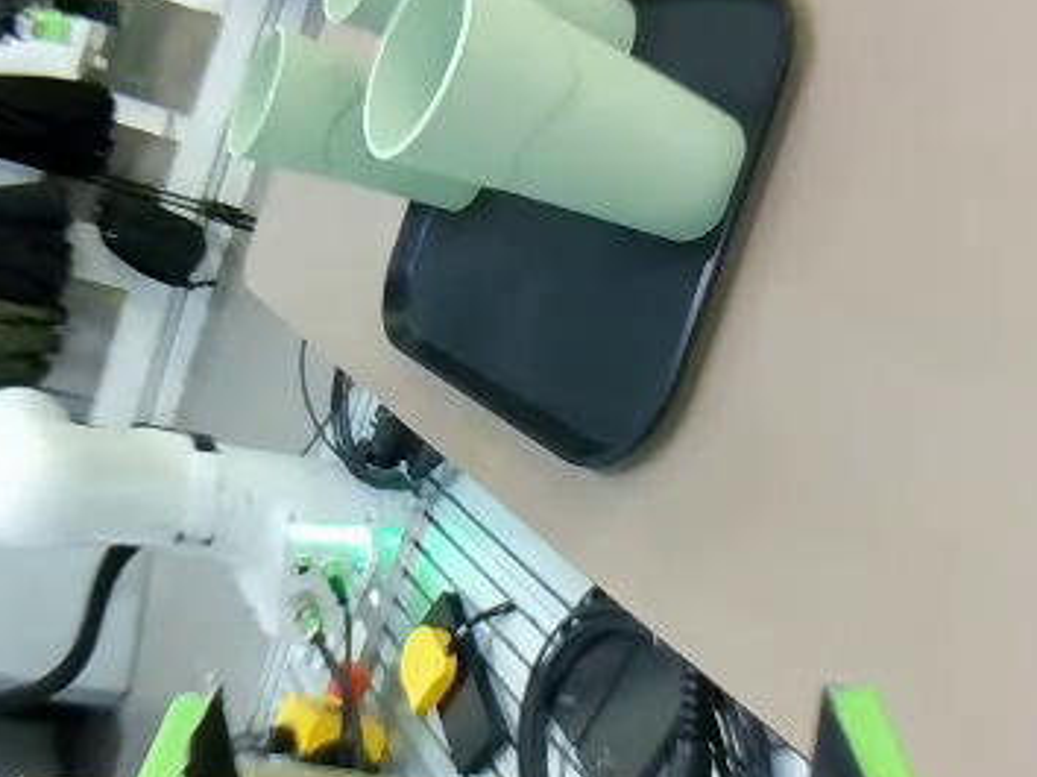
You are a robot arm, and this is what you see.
the cup near (502, 95) real-world length ... 169 mm
the black tray near (560, 315) → the cup near (502, 95) length ... 194 mm
the cup near (502, 95) - width ... 73 mm
the black tray depth estimate ... 573 mm
